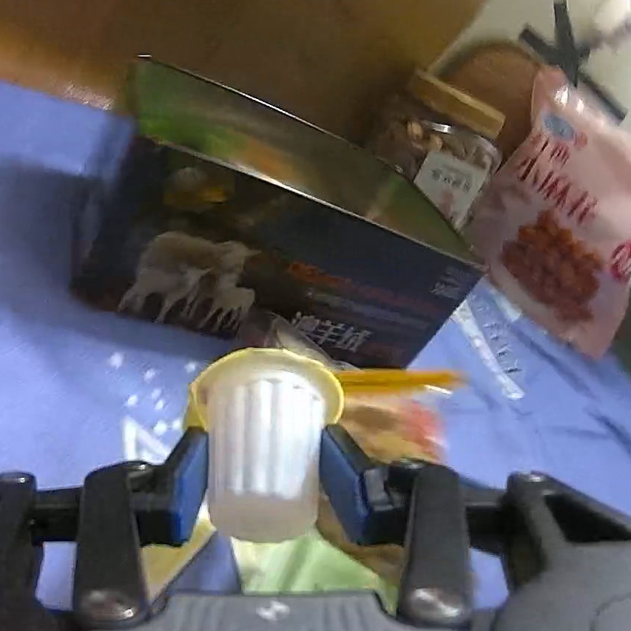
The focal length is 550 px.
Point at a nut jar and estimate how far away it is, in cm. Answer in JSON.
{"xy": [442, 149], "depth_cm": 40.9}
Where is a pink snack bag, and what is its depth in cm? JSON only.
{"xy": [592, 216], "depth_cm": 46.6}
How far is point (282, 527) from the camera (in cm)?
13.0
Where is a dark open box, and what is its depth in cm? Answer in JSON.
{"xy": [280, 253], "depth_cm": 24.0}
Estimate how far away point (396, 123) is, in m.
0.431
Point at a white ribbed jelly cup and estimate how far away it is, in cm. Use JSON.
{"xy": [265, 454], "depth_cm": 13.0}
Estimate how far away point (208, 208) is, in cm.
21.5
